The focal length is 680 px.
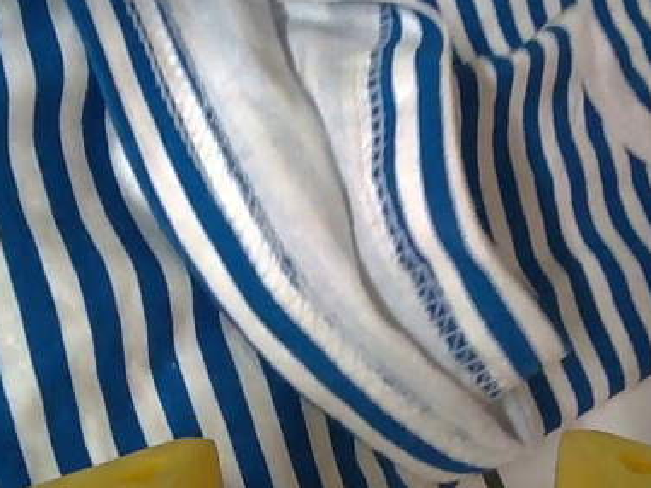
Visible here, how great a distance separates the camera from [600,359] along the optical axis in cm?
16.6

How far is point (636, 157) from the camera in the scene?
0.588ft

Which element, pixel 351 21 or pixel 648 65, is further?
pixel 648 65

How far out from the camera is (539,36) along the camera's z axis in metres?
0.175

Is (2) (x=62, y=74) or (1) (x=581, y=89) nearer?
(2) (x=62, y=74)

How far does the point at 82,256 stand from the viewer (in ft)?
0.449

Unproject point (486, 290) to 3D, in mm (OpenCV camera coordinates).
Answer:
(33, 9, 136)

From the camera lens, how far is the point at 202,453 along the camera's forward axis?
3.46 inches

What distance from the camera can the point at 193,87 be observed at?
13.7cm

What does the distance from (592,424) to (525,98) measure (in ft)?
0.278

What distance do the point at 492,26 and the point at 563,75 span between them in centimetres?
2.3

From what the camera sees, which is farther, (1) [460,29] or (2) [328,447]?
(1) [460,29]

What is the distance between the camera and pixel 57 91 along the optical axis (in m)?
0.137

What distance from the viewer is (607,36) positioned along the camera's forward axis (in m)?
0.183

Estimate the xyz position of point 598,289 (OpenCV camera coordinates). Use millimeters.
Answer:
(70, 12, 170)

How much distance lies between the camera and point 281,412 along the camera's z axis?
14.5 cm

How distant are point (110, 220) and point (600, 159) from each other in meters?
0.124

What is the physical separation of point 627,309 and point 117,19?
0.140 meters

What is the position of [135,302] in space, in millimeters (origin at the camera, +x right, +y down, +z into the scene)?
(-38, 12, 139)

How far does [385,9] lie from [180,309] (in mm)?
78

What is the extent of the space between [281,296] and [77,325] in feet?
0.129
